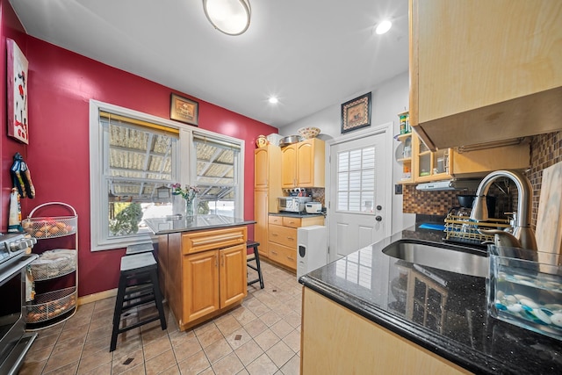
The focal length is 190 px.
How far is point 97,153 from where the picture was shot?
2053 millimetres

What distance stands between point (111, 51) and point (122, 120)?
2.29 ft

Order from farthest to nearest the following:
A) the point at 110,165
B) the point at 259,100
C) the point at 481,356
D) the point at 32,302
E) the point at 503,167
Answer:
the point at 259,100 → the point at 110,165 → the point at 32,302 → the point at 503,167 → the point at 481,356

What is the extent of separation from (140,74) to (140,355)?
9.44 ft

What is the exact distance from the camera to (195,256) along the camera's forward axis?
1566 mm

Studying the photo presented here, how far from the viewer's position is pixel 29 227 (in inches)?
63.5

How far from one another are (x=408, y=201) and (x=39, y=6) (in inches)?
153

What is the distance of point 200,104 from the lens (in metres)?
2.85

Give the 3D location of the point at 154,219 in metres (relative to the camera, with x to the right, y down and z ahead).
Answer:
(-1.50, 0.38, 2.20)

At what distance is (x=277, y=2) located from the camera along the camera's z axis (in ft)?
4.71

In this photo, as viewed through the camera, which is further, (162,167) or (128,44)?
(162,167)

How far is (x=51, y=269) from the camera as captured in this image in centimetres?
159

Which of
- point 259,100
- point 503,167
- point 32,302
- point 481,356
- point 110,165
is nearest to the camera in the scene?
point 481,356

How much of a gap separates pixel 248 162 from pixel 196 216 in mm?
1427

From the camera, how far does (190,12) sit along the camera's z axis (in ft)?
5.00

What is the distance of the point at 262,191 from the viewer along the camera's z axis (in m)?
3.41

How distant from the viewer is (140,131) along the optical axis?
240 centimetres

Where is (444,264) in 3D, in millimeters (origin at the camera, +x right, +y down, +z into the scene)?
(1045, 493, 1188)

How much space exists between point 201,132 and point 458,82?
2949 millimetres

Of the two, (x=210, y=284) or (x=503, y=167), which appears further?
(x=210, y=284)

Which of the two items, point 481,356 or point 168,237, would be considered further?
point 168,237

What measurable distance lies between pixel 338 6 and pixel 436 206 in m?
2.06

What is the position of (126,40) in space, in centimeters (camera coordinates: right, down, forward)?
(-149, -142, 180)
